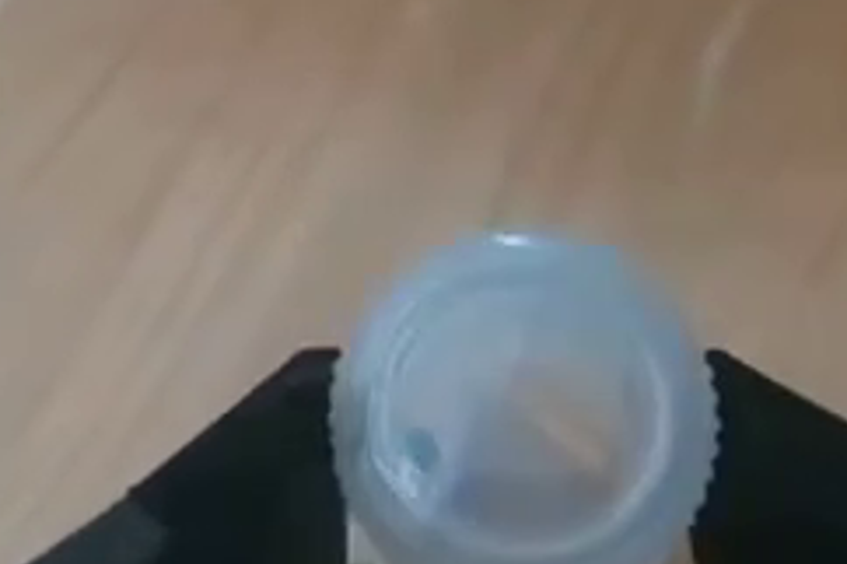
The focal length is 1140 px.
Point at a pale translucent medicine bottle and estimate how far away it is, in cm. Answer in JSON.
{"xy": [523, 432], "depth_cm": 9.6}
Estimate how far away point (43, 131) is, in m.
0.190
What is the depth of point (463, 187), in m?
0.172
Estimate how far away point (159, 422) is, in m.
0.167
